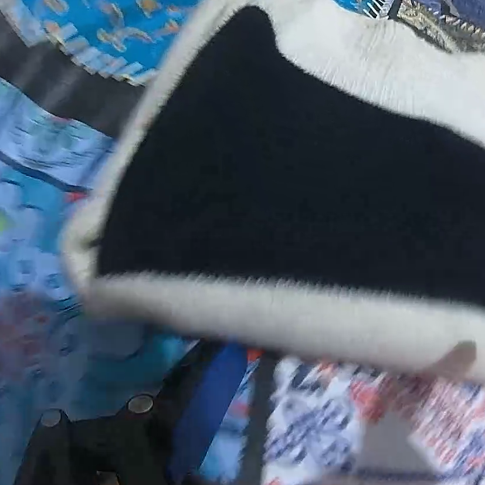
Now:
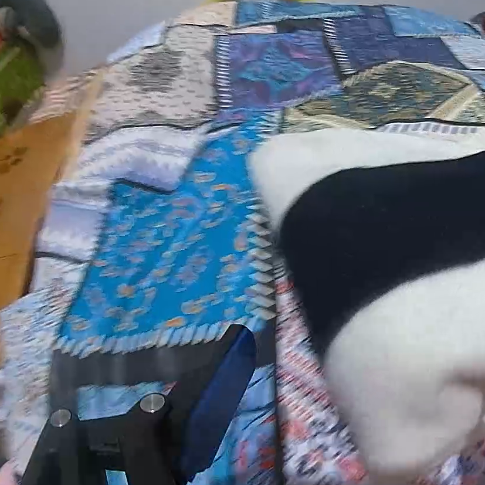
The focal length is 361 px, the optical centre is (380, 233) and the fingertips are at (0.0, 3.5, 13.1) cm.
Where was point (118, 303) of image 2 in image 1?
[122, 9]
